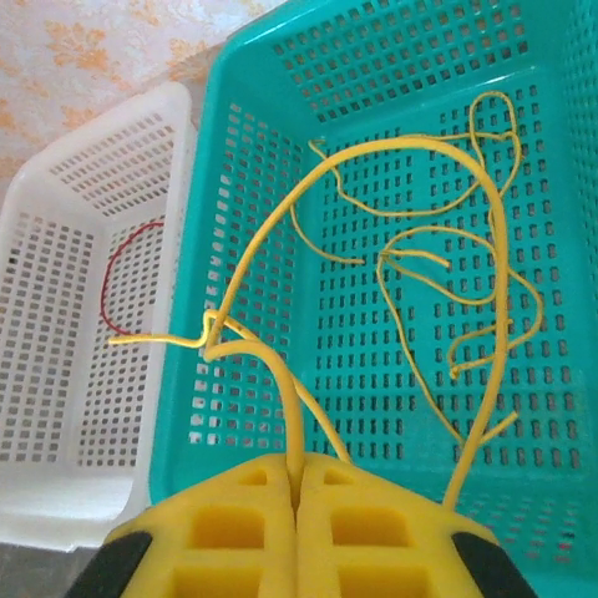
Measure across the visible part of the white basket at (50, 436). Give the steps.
Physical size ≈ 35.5 cm
Edges: (34, 546), (90, 122)
Size in the image = √((90 - 34)² + (546 - 122)²) = 428 px
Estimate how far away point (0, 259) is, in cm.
48.0
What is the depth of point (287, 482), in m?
0.078
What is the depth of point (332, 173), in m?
0.409
